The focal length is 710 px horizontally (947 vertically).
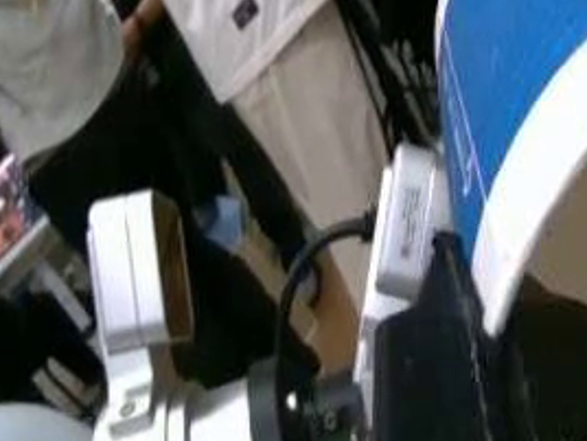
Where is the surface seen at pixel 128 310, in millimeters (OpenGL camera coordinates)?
(-55, -23, -252)

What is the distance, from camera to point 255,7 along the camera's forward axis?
45.20 inches

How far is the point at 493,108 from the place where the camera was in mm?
131

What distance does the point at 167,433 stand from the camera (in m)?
0.24

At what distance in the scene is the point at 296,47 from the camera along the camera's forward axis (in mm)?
1173

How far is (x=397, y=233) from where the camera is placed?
23.6 centimetres

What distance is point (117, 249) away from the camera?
25.5cm

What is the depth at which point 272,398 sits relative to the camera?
24.4 cm

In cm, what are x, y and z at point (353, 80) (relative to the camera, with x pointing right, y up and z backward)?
(10.4, 17.6, -121.8)

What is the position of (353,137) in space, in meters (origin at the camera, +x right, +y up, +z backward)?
(0.105, 0.105, -1.225)

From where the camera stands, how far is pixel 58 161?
1.61 metres

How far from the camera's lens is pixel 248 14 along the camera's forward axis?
1.15 m
